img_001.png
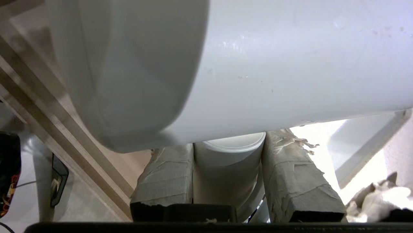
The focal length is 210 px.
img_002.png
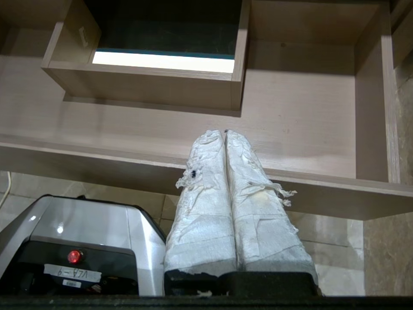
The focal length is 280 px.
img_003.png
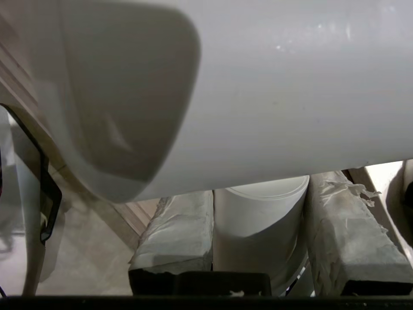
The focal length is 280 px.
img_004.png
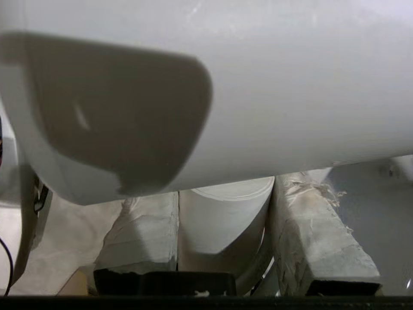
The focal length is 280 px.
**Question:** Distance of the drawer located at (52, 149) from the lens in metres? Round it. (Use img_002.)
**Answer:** 0.42

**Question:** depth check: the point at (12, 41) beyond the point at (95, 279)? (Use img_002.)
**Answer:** yes

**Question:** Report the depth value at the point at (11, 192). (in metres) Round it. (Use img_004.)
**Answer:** 0.76

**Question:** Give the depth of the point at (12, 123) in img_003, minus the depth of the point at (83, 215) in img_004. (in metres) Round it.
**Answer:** -0.32

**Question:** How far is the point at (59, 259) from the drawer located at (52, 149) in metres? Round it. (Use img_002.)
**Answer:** 0.28

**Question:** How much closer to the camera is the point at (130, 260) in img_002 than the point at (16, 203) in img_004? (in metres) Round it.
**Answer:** 0.21

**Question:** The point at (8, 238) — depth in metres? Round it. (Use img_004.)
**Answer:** 0.77

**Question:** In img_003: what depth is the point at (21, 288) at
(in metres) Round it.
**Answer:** 0.79

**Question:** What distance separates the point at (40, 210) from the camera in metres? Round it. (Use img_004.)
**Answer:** 0.87

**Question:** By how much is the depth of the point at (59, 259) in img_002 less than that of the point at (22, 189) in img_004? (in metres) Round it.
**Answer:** 0.21

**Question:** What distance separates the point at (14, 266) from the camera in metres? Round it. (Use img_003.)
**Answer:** 0.79

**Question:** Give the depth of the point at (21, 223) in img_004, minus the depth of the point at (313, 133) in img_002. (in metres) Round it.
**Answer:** 0.18

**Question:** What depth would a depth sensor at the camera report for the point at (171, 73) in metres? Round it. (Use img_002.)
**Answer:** 0.54

